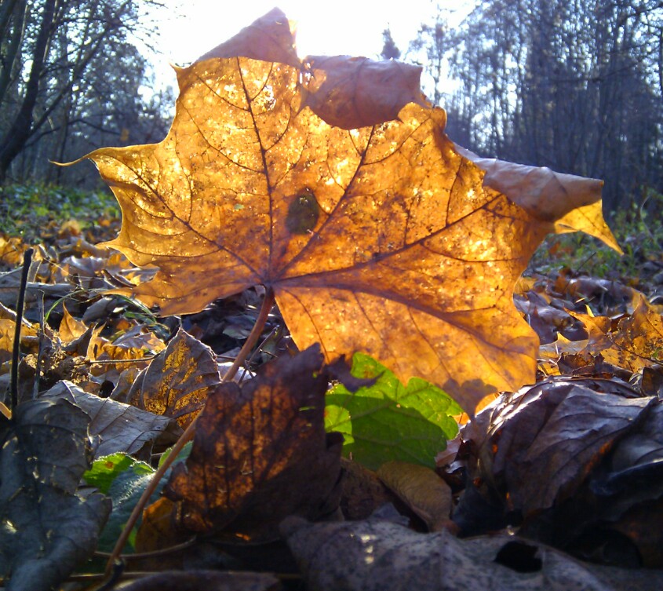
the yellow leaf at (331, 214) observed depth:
10.7 inches
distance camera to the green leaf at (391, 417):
10.6 inches
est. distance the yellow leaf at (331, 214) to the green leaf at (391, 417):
2.5 inches
